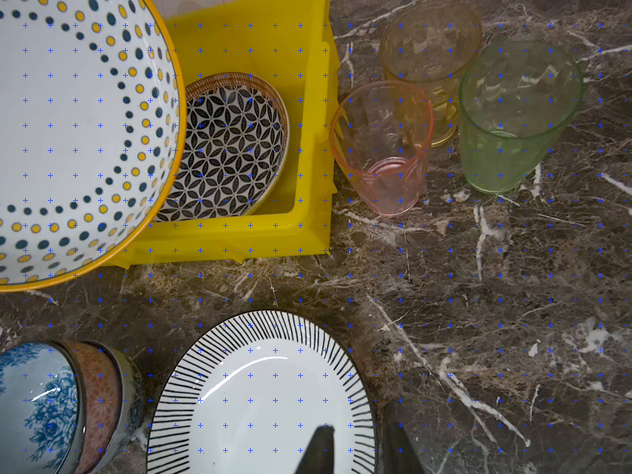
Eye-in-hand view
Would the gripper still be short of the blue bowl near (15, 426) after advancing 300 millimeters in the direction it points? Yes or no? No
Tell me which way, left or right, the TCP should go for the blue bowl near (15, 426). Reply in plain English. Should be left.
